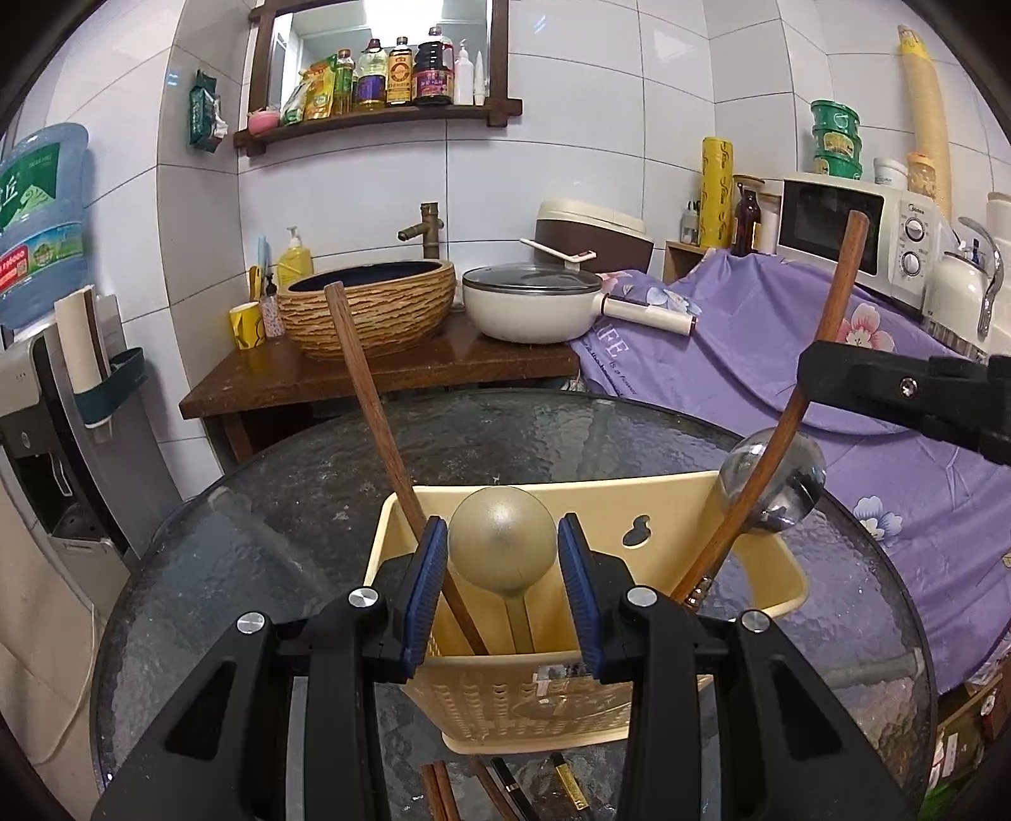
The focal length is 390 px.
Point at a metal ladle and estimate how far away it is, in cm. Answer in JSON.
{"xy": [503, 545], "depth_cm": 11.7}
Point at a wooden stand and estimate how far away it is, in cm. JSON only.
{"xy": [316, 385], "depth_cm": 61.7}
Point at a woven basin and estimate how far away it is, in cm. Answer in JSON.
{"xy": [373, 317], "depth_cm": 62.2}
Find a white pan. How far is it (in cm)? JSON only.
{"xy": [530, 308], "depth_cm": 65.5}
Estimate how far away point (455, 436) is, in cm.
46.9
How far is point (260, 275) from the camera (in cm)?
82.0
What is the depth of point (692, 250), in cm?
96.6
